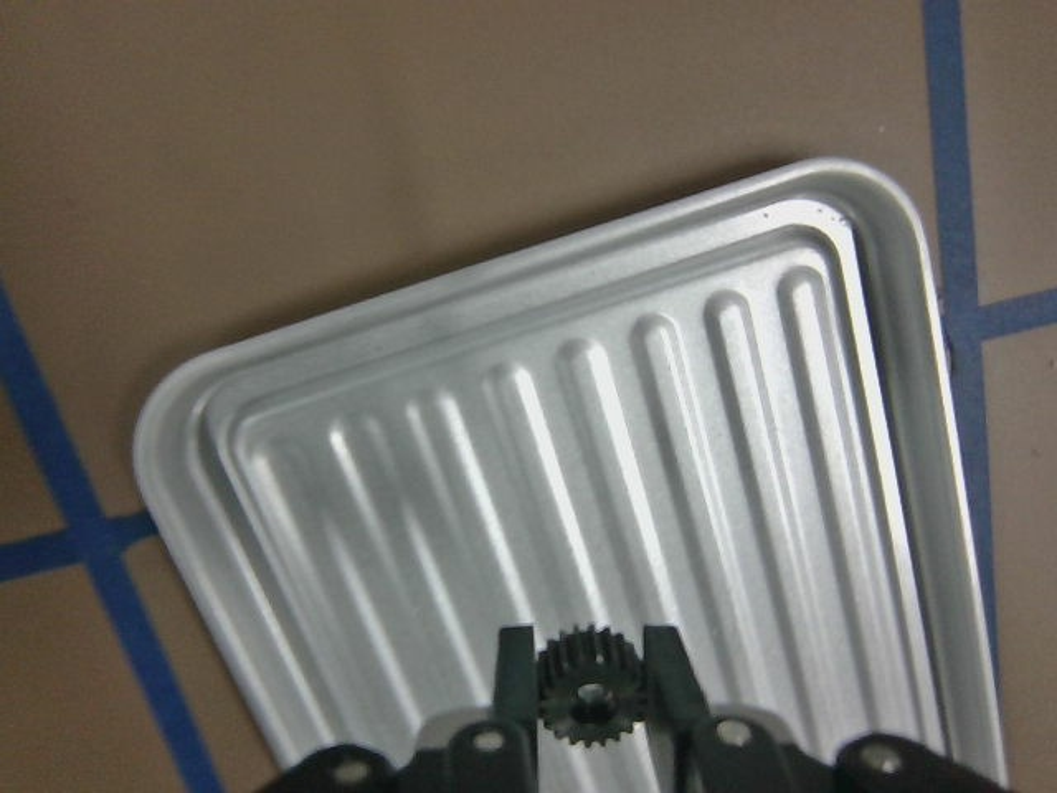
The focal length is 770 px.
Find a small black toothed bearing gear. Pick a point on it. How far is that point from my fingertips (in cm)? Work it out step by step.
Where the fingertips would meet: at (588, 673), depth ~ 16.0 cm
Small black toothed bearing gear: at (592, 693), depth ~ 13.8 cm
Forward = object depth - fingertip depth = 13.8 - 16.0 = -2.2 cm
Right of the fingertips ~ -0.1 cm
Down from the fingertips ~ -0.4 cm
Straight-line distance = sqrt(forward**2 + right**2 + down**2) = sqrt((-2.2)**2 + (-0.1)**2 + (-0.4)**2) = 2.2 cm
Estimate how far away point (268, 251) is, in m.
0.183
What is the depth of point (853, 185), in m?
0.190
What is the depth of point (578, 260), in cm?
18.9
